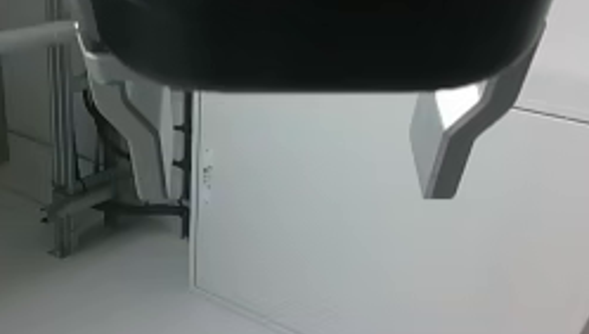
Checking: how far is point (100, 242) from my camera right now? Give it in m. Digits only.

2.09

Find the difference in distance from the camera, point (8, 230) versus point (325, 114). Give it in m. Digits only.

0.56

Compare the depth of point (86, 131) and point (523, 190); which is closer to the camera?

point (523, 190)

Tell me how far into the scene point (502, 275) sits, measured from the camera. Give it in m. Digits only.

1.43

